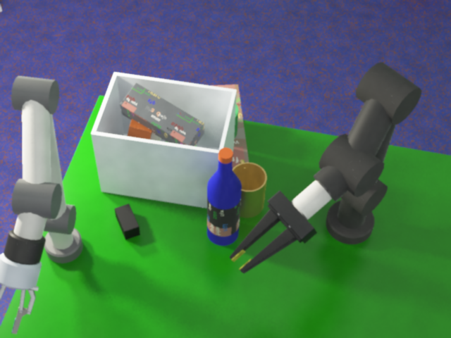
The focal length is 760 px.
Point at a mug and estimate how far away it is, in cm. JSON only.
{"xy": [249, 182], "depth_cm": 188.2}
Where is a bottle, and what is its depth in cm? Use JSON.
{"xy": [223, 201], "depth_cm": 166.4}
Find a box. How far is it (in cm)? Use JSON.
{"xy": [161, 117], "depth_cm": 174.6}
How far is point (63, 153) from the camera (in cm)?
313.8
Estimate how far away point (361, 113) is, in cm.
148.6
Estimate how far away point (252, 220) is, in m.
1.853
